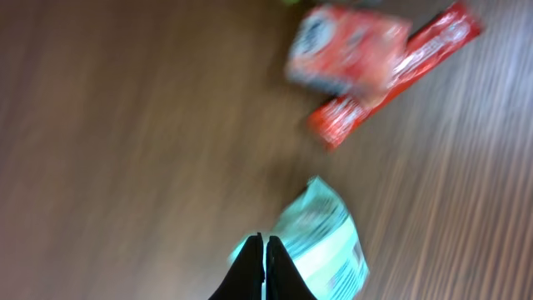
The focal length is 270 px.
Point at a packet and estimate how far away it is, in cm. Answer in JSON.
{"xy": [454, 27], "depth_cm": 21.8}
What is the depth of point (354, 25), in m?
0.19
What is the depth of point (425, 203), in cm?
22.0
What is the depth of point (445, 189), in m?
0.22
